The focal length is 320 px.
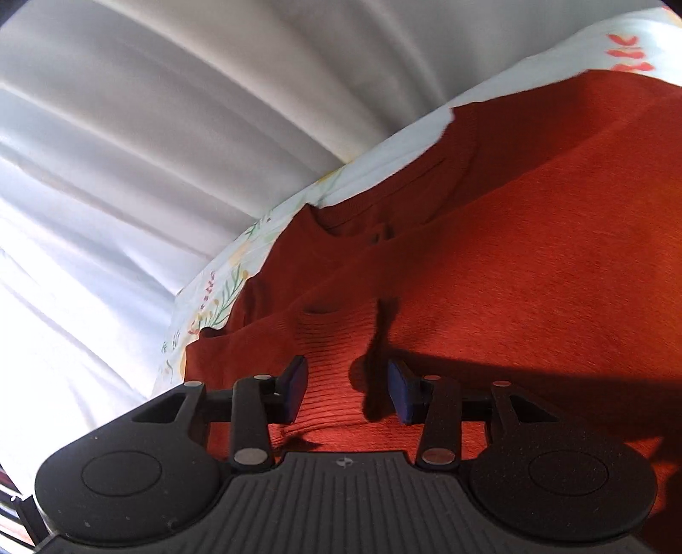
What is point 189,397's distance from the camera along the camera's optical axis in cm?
7.8

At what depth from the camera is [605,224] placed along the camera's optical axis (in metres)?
0.09

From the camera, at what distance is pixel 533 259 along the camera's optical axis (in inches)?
4.35

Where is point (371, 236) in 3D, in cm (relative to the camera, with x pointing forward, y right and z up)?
(21.5, 1.7, 3.8)

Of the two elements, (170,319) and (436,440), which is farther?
(170,319)

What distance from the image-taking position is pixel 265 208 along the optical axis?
1.455ft

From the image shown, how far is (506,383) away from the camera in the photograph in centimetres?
8.9

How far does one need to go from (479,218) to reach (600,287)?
0.07 metres

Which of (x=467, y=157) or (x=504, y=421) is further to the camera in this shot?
(x=467, y=157)

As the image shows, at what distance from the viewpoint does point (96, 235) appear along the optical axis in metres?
0.53

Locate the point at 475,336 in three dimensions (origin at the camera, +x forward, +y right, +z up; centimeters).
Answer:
(12.1, 5.3, -1.9)

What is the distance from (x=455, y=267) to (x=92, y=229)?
2.329ft

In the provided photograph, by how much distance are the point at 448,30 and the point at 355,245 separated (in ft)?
0.76

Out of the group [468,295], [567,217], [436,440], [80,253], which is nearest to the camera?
[436,440]

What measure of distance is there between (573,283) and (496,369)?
0.04m

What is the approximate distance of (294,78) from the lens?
253 millimetres

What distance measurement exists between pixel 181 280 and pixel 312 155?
482 mm

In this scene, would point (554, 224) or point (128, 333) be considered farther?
point (128, 333)

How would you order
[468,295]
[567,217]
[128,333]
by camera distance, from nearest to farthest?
[567,217] → [468,295] → [128,333]

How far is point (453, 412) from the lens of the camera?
7.4 centimetres

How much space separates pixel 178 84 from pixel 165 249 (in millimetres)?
381

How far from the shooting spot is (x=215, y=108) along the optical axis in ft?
0.98

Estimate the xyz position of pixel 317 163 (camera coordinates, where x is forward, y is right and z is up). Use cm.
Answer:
(37.5, -3.5, 15.9)
